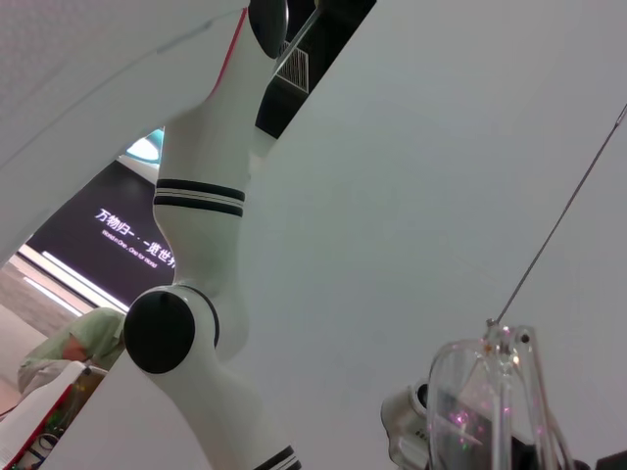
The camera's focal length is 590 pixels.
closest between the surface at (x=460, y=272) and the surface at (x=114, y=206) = The surface at (x=460, y=272).
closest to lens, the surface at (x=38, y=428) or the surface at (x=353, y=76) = The surface at (x=353, y=76).
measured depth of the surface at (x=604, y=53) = 32.9 inches.
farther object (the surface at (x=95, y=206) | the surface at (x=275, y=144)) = The surface at (x=95, y=206).
